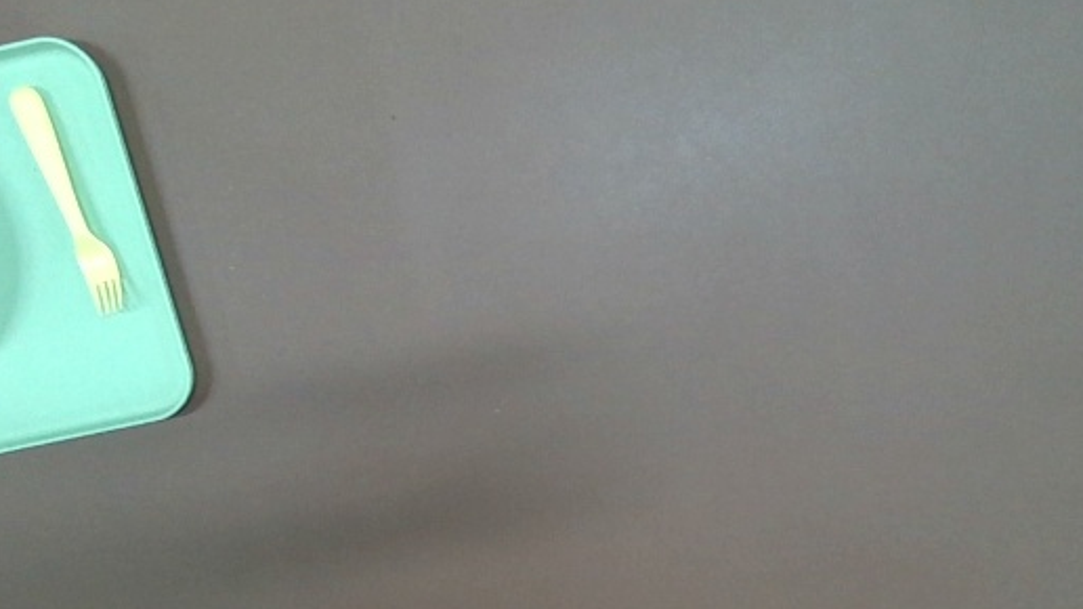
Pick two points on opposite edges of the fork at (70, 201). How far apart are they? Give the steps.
Real size ≈ 16.0 cm
Edges: (21, 86), (118, 312)
Apparent size = √((118 − 21)² + (312 − 86)²) = 246 px
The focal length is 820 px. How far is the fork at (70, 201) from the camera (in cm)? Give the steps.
Depth = focal length × real size ÷ apparent size = 820 × 16.0 ÷ 246 = 53.3 cm
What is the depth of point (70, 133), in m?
0.552
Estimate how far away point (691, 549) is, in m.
0.615
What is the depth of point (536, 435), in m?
0.598
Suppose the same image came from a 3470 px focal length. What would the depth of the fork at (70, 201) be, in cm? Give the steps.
Depth = focal length × real size ÷ apparent size = 3470 × 16.0 ÷ 246 = 225.7 cm
